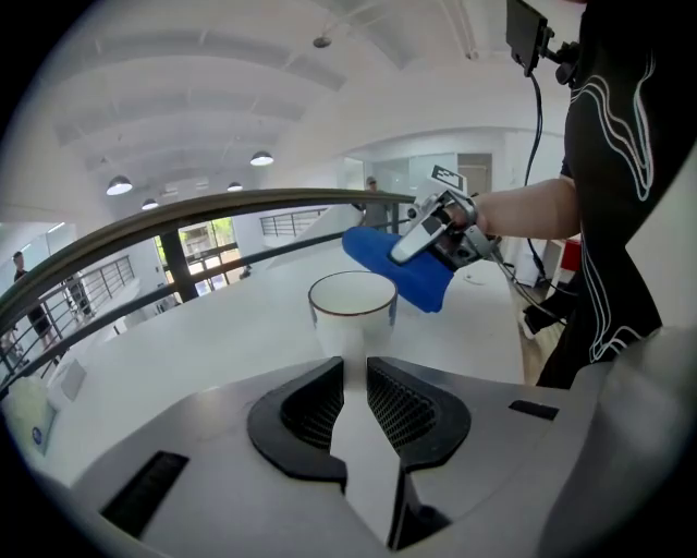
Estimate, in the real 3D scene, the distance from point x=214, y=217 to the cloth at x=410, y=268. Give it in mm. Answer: That's roughly 582 mm.
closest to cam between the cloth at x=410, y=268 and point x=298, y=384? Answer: It's point x=298, y=384.
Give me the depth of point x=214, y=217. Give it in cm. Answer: Estimated at 41.3 cm.
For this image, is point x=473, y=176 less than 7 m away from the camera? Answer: Yes.
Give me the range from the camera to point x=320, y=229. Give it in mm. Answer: Estimated at 2408 mm.
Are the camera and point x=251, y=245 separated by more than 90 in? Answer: Yes.
